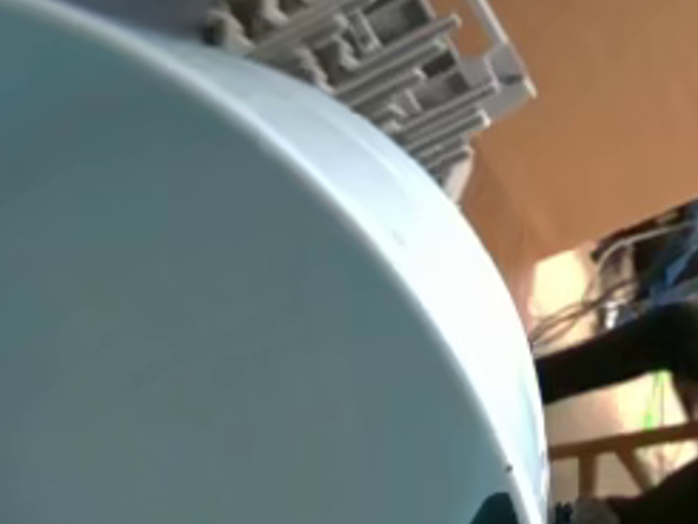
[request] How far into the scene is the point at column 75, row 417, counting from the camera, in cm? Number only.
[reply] 13.9
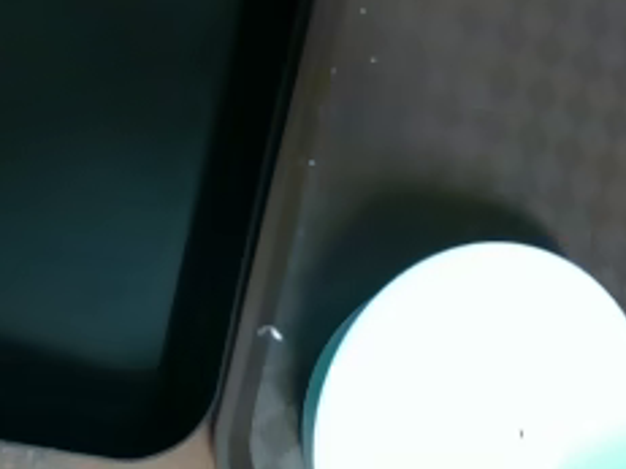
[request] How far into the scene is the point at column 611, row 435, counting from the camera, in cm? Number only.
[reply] 29.2
